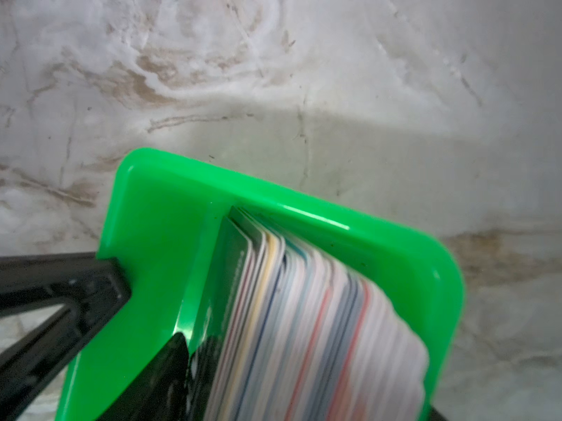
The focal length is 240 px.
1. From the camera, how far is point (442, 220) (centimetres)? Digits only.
9.4
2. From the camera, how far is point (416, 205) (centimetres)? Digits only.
9.6
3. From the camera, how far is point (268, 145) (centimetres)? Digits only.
10.5
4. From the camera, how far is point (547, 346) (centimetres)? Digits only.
9.0
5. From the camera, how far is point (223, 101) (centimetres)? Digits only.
10.8
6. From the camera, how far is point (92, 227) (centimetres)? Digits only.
11.8
